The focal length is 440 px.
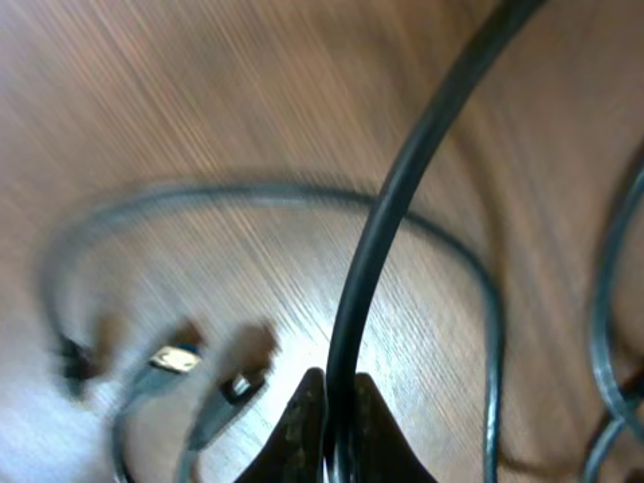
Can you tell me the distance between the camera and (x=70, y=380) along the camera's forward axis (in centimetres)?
19.5

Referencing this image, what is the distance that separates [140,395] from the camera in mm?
192

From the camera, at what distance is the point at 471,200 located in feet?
0.425

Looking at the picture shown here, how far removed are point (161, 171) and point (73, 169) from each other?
0.108ft

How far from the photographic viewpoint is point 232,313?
0.164 metres

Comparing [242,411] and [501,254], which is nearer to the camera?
[501,254]

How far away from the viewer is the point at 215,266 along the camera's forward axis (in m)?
0.157

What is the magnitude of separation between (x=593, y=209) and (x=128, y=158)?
5.77 inches

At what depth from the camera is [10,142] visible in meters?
0.152

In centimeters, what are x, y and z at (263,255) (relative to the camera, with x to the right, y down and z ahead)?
(-2.0, 0.5, 15.1)

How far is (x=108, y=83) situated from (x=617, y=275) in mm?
169

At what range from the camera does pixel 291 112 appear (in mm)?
129

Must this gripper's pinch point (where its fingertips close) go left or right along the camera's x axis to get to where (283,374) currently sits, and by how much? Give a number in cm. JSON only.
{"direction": "left", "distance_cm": 1.9}

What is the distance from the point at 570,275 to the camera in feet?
0.436

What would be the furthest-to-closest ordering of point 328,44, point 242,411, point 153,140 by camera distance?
point 242,411 > point 153,140 > point 328,44

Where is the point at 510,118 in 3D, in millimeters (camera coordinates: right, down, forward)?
(52, -34, 118)

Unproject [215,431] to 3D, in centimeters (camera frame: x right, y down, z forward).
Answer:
(-4.5, 8.1, 18.8)

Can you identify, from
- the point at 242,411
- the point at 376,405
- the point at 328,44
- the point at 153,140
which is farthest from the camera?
the point at 242,411

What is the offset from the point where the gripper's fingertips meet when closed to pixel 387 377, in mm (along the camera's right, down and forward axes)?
(20, 17, 68)

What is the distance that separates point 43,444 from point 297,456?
0.220 m

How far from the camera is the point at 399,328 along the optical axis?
0.502 feet

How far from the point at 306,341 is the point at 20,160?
0.388 feet

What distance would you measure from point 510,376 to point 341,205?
8.7 centimetres

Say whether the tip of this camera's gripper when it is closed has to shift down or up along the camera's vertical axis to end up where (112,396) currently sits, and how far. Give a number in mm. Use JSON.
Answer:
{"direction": "down", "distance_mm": 34}

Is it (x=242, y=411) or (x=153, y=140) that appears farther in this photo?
(x=242, y=411)

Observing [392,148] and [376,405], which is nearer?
[376,405]

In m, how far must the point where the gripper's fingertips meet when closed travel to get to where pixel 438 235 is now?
0.064
